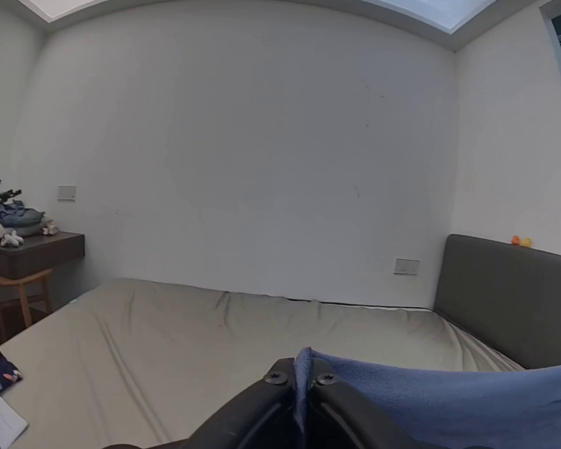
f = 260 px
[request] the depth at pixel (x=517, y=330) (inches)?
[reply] approximately 27.3 in
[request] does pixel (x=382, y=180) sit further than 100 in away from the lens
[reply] nope
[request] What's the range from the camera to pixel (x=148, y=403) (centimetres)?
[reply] approximately 47.9 cm
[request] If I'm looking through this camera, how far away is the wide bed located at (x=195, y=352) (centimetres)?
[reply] approximately 75.7 cm
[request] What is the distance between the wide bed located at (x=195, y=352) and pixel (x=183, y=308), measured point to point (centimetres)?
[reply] approximately 35.4 cm
